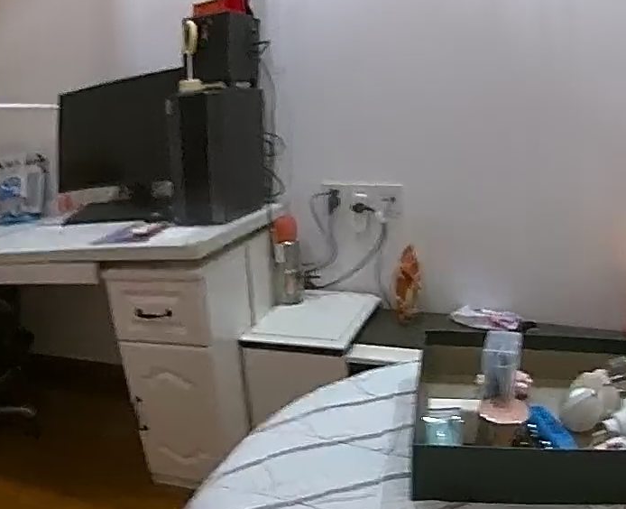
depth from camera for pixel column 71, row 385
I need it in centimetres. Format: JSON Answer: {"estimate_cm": 218.1}
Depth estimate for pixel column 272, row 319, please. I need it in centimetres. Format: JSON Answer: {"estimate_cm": 157.0}
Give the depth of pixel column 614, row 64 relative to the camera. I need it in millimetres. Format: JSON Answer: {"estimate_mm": 1331}
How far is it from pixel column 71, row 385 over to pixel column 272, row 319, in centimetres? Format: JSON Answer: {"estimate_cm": 116.2}
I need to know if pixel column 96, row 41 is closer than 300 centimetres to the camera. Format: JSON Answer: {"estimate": true}
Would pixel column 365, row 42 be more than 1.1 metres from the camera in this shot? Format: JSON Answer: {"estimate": true}
